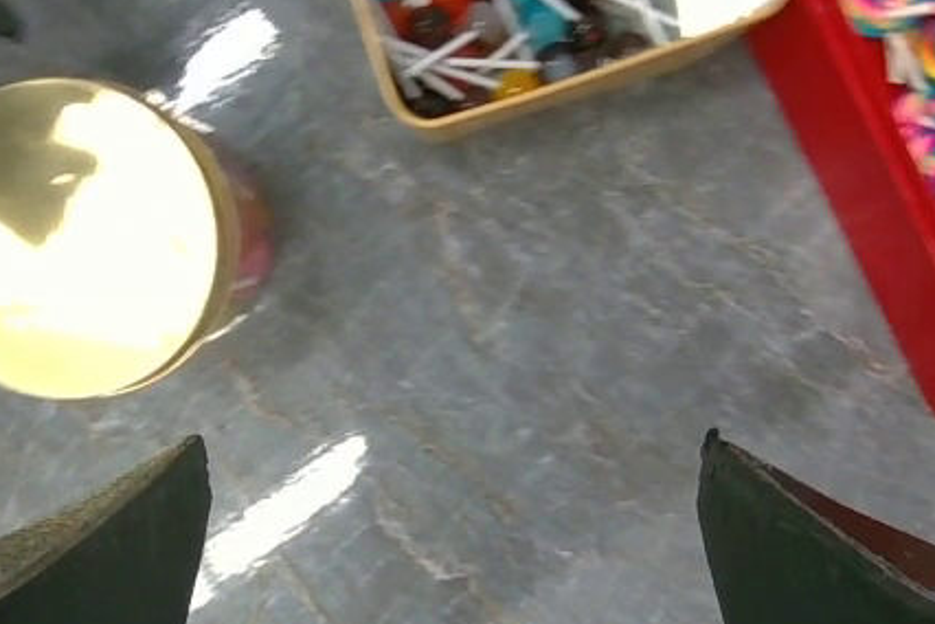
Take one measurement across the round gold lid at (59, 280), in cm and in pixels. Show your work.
Actual size ~ 8.1 cm
Edges: (59, 80), (59, 396)
Size in the image = 396 - 80 = 316 px
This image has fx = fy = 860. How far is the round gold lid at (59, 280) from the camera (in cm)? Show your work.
Depth = focal length * actual size / size in the image = 860 * 8.1 / 316 = 22.0 cm
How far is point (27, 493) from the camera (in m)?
0.294
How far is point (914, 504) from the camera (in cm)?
30.1
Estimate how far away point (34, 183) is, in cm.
21.7
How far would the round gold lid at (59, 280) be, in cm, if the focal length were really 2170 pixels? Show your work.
Depth = focal length * actual size / size in the image = 2170 * 8.1 / 316 = 55.6 cm
